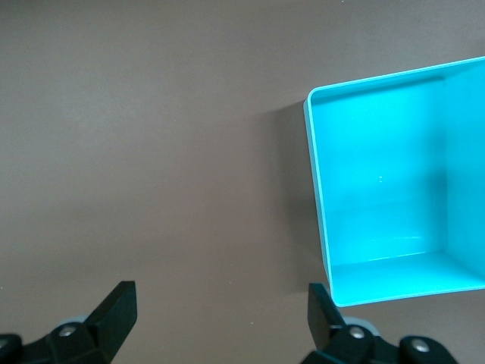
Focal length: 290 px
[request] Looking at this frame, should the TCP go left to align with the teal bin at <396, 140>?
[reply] No
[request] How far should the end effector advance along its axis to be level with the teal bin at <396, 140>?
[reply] 0.325 m
